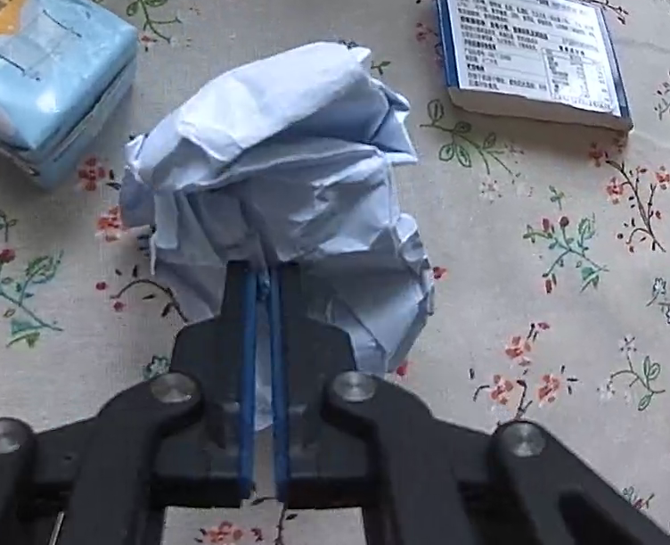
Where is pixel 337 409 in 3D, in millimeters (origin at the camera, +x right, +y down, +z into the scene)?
(1, 21, 82)

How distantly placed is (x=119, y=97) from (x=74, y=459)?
12.1 centimetres

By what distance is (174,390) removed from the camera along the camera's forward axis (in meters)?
0.08

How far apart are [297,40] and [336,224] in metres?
0.10

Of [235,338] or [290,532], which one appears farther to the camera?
[290,532]

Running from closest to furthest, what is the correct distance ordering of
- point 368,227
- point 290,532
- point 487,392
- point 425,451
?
point 425,451
point 368,227
point 290,532
point 487,392

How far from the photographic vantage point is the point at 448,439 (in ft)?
0.27

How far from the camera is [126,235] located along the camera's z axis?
0.520 feet

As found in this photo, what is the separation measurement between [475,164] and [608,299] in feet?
0.26

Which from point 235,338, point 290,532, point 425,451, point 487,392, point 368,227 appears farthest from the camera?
point 487,392

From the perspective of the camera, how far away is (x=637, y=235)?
8.41 inches

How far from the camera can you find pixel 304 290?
0.12 m

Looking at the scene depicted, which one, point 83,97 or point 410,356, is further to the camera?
point 410,356

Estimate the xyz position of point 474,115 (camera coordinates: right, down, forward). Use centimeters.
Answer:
(5.5, -5.8, 20.0)

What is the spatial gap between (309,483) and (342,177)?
6.4 centimetres

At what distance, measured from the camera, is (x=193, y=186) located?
110 millimetres

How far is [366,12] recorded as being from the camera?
0.20m

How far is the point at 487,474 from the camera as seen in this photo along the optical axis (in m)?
0.08

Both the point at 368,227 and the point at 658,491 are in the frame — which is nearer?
the point at 368,227

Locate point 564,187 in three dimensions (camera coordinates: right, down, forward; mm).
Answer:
(93, -30, 206)

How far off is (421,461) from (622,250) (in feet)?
0.58

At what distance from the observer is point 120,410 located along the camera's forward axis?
0.249 feet
